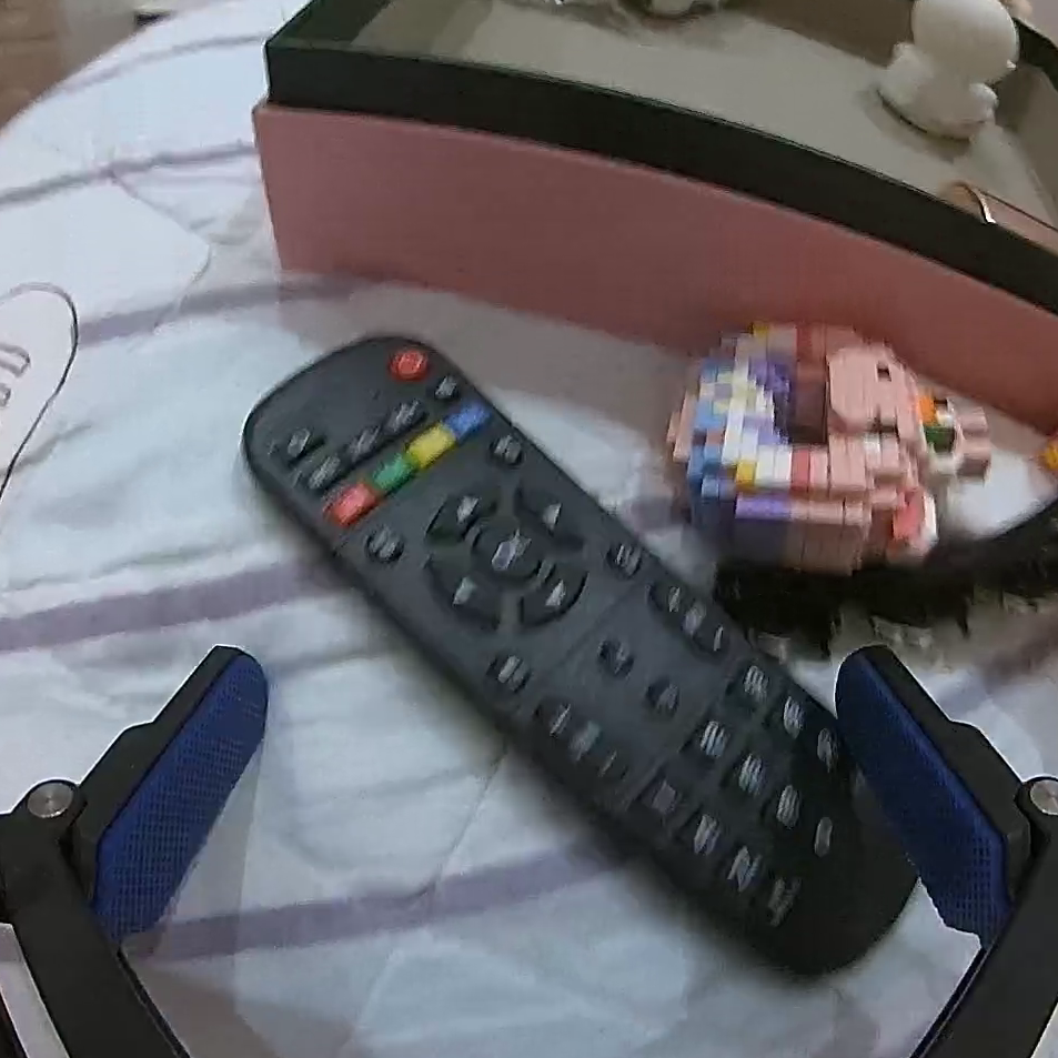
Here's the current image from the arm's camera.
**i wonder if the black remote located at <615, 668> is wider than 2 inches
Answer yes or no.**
no

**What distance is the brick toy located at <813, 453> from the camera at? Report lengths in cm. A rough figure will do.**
It's roughly 11 centimeters from the lens.

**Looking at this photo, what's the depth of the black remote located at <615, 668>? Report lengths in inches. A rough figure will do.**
That's 4 inches.

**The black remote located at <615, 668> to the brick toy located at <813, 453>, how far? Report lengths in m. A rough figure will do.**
About 0.05 meters, straight-line.

